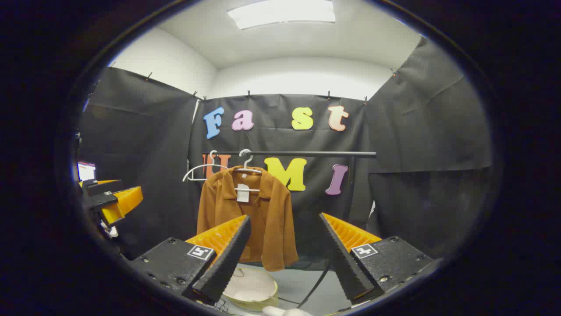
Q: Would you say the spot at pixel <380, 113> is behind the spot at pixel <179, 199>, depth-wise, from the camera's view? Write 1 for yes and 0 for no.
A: 0
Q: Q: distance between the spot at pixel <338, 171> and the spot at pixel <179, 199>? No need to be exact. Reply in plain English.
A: The actual distance between the spot at pixel <338, 171> and the spot at pixel <179, 199> is close to 149 centimeters.
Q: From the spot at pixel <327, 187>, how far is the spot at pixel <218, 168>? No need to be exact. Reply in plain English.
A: The spot at pixel <218, 168> lies at a distance from the spot at pixel <327, 187> of about 100 centimeters.
